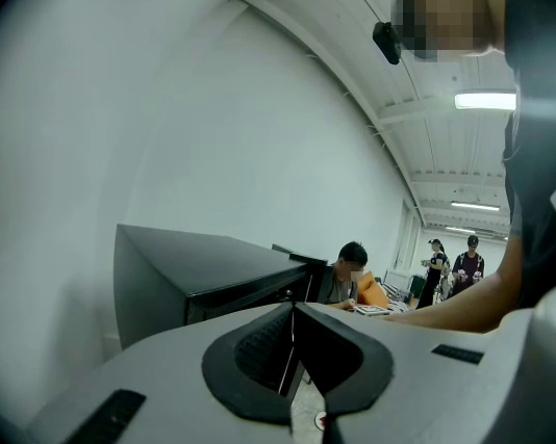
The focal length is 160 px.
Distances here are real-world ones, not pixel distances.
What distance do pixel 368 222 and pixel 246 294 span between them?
6.926ft

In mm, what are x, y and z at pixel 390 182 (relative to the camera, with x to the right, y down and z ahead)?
(1895, -686, 2243)

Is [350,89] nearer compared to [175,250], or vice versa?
[175,250]

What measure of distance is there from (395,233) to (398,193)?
2.586 feet

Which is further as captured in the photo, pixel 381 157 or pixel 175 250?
pixel 381 157

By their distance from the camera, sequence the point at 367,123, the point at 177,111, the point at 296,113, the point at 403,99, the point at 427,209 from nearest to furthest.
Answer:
the point at 177,111
the point at 296,113
the point at 403,99
the point at 367,123
the point at 427,209

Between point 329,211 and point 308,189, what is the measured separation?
335 millimetres

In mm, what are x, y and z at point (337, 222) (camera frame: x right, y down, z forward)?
(596, -1, 1498)

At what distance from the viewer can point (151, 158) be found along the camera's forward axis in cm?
62.5

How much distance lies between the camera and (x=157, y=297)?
0.14 metres

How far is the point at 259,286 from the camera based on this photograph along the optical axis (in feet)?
0.65

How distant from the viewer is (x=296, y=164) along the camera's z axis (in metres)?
1.13

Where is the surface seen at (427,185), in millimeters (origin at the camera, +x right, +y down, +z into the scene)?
(3247, -832, 2559)

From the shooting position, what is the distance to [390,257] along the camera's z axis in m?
2.72

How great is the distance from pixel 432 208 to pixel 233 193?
4.85 meters

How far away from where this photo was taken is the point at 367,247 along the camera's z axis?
6.431 ft

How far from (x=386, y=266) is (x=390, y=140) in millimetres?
2329

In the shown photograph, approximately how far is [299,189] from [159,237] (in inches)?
40.16

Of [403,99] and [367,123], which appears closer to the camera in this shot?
[403,99]

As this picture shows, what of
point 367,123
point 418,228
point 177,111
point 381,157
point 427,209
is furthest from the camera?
point 418,228

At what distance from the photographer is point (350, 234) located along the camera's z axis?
1660mm

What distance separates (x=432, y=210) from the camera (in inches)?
127.59

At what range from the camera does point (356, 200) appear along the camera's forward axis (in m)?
1.66
